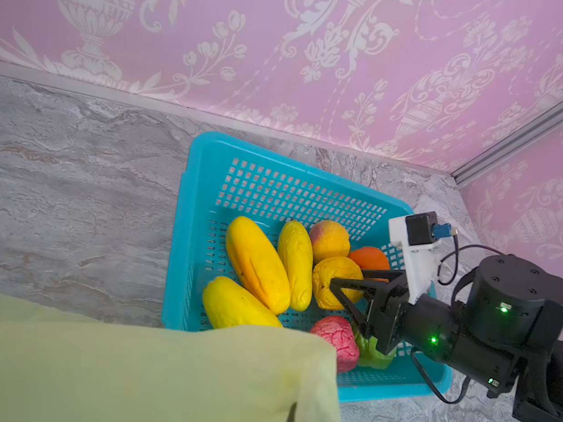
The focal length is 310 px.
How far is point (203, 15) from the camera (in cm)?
37.3
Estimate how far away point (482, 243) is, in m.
0.861
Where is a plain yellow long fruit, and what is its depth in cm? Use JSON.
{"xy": [295, 244], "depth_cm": 41.9}
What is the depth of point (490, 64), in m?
0.544
